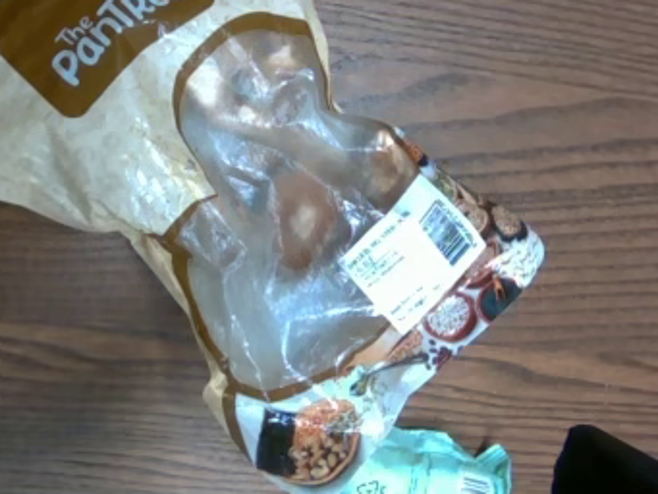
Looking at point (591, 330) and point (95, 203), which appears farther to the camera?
point (591, 330)

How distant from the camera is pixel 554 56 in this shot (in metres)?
0.289

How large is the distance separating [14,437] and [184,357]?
0.074 metres

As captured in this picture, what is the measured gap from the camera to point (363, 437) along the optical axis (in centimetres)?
24.2

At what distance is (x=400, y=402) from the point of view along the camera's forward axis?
0.239 m

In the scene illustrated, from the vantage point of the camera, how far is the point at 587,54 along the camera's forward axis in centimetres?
29.4

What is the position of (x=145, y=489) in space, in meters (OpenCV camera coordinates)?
(-0.076, 0.100, 0.254)

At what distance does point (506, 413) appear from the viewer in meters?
0.300

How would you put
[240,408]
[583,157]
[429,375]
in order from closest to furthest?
[240,408] < [429,375] < [583,157]

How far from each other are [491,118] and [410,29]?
0.053 m

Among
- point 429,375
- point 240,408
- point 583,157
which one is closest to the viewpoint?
point 240,408

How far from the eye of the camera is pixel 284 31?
225mm

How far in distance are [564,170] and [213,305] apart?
0.175 meters

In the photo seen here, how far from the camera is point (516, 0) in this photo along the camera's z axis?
0.281 meters

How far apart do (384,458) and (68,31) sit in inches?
7.96

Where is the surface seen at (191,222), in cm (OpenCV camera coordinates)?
(-4.5, -0.8, 20.3)

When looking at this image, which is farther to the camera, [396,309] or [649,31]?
[649,31]

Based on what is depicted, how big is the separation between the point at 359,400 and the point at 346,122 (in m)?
0.106

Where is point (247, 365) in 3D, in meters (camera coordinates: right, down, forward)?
(-0.029, 0.042, 0.223)

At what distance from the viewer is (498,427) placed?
0.300 m

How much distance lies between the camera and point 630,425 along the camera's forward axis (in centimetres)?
32.0

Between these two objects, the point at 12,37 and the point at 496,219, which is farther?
the point at 496,219

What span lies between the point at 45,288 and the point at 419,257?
0.144 meters
